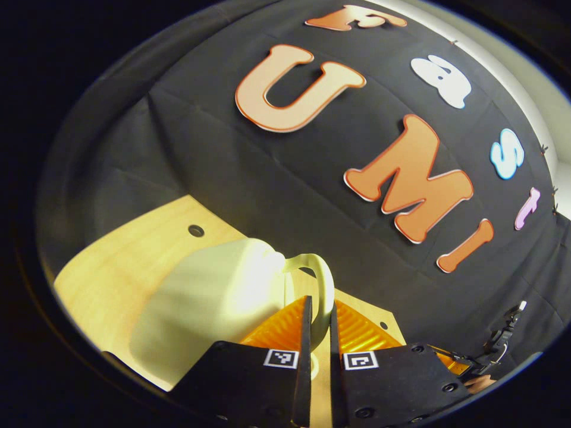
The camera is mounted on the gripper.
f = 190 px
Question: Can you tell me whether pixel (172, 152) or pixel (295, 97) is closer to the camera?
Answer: Pixel (295, 97)

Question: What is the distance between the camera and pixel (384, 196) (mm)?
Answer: 496 mm

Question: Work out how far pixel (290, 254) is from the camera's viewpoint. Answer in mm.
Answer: 691 mm

